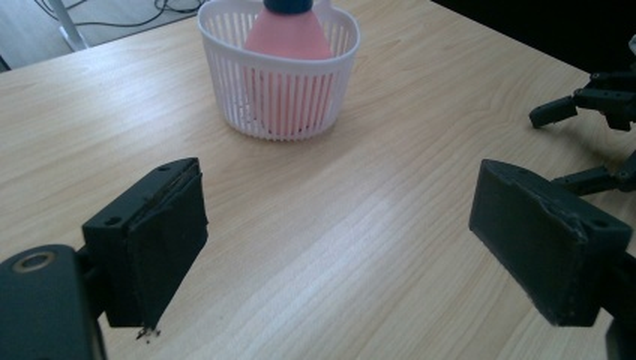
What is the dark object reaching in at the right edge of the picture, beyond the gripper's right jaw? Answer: It looks like a black robotic hand with jointed fingers.
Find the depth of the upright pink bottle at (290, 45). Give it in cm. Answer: 25.0
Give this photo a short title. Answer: Basket on a Wooden Table
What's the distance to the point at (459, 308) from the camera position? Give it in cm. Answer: 23.1
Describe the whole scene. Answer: A light wood-grain table is seen from between two black gripper jaws. A white slatted plastic basket holding a pink bottle with a dark blue top stands near the far side, and black jointed fingers, apparently robotic, show at the right. Some cables are visible on the floor beyond the table at the upper left.
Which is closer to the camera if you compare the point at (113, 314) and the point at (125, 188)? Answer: point at (113, 314)
